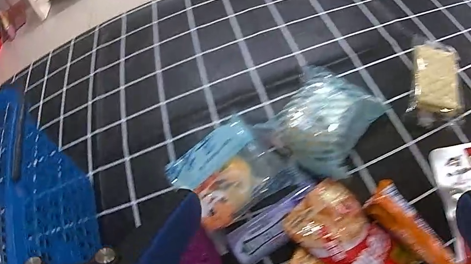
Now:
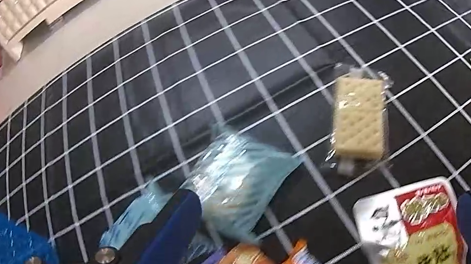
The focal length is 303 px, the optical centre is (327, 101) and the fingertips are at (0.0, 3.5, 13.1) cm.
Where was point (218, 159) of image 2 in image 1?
[316, 93]
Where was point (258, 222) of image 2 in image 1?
[342, 162]
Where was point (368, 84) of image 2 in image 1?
[441, 54]
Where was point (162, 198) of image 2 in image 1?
[249, 128]
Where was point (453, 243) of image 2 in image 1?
out of view
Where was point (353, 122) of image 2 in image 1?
[432, 82]
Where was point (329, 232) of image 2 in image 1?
[409, 175]
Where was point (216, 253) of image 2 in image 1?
[303, 186]
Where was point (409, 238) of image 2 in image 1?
out of view
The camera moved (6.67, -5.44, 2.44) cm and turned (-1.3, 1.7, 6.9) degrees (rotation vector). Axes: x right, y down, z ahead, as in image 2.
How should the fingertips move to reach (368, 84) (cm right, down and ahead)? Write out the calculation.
In image 1: (441, 54)
Lens distortion: too large to triangulate
Estimated depth ≈ 27.7 cm
Right of the camera = (x − centre x) × depth / focal length = (368 − 327) × 27.7 / 303 = 3.7 cm
Down from the camera = (y − centre y) × depth / focal length = (84 − 101) × 27.7 / 303 = -1.6 cm
From the fingertips = (right, down, depth) − fingertips = (3.7, -1.6, 27.7) − (0.0, 3.5, 13.1) = (3.7, -5.1, 14.6) cm
Between the fingers? no
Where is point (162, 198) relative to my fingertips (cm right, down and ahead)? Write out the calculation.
In image 1: (249, 128)
Lens distortion: too large to triangulate
Estimated depth ≈ 20.7 cm
Right of the camera ≈ -13.2 cm
Down from the camera ≈ 7.7 cm
From the fingertips = (right, down, depth) − fingertips = (-13.2, 7.7, 20.7) − (0.0, 3.5, 13.1) = (-13.2, 4.2, 7.6) cm
Between the fingers? no
